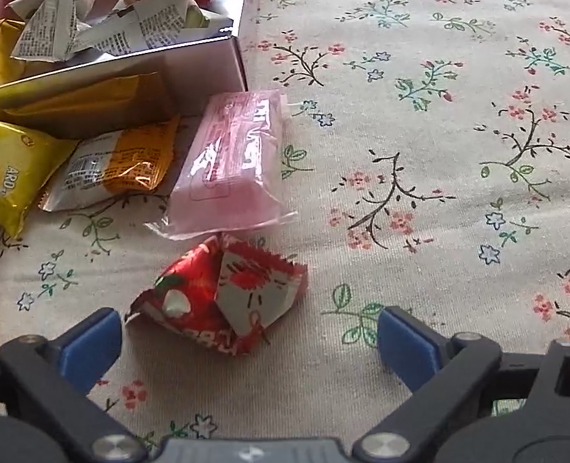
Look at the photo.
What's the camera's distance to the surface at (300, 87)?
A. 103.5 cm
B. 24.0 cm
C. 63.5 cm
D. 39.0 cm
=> B
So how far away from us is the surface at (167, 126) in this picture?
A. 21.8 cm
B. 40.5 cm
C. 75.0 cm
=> A
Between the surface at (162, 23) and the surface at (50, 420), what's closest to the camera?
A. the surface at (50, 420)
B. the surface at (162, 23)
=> A
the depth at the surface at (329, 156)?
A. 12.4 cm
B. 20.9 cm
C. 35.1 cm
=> B
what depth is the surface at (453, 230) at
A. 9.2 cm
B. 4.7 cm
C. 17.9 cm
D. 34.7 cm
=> C
